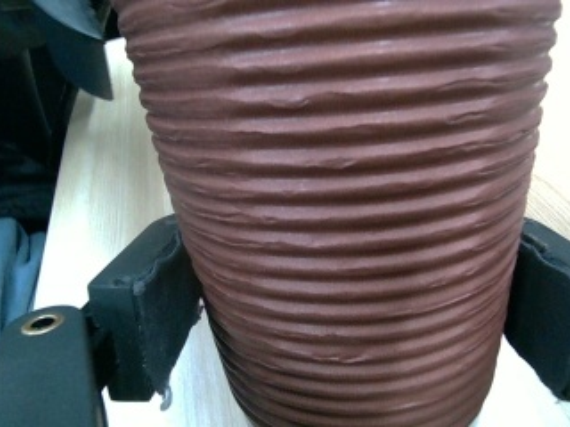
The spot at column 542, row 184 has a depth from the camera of 8.6 in.
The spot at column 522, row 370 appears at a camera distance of 6.4 in.
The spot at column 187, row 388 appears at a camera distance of 7.3 in.
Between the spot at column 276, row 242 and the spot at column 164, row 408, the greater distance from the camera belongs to the spot at column 164, row 408.
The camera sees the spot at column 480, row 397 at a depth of 2.9 in.
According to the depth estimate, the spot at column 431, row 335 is 2.4 in from the camera.
